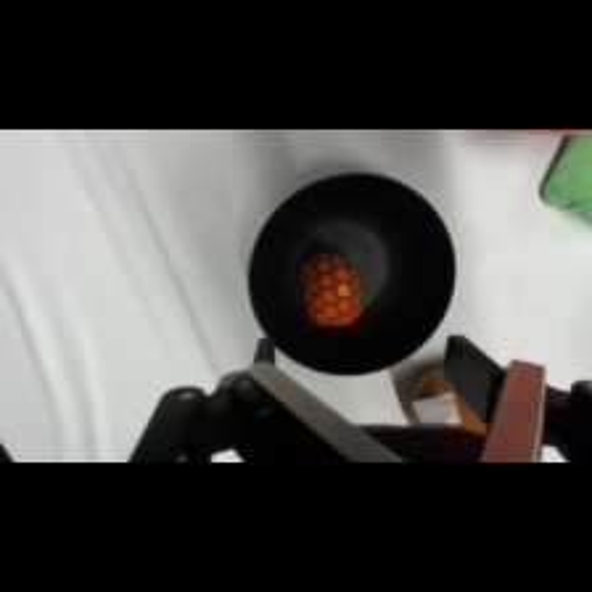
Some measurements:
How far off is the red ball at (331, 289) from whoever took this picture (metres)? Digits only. 0.291
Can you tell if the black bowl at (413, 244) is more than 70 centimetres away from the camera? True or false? False
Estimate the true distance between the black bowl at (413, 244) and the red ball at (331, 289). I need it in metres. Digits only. 0.088
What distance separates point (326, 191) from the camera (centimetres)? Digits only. 27.7
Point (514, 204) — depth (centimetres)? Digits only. 32.0
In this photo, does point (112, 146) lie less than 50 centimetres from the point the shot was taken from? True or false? True
